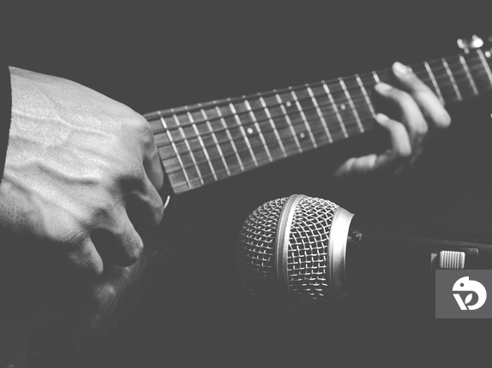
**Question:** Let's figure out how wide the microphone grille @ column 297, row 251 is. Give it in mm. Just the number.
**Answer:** 55

